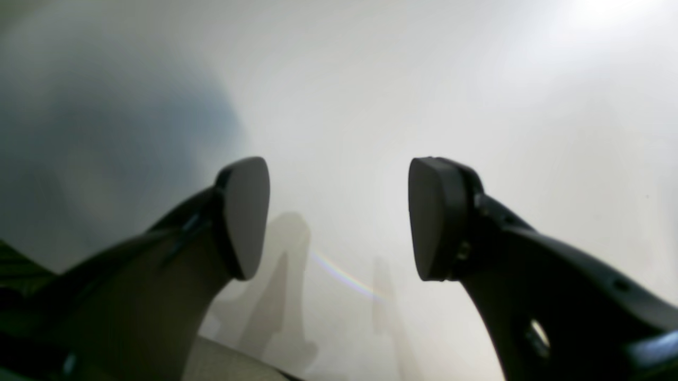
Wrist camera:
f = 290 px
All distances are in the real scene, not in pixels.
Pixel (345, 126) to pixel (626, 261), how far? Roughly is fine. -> About 10 in.
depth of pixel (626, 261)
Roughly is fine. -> About 9 in.
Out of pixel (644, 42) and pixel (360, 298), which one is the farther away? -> Probably pixel (644, 42).
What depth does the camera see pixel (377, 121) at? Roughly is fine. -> The camera is 9 in from pixel (377, 121).
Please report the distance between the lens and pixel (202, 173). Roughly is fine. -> Its depth is about 8 in.
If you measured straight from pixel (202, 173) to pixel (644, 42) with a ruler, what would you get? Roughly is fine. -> The distance is about 16 in.
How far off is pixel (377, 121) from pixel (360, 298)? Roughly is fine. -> Looks like 5 in.
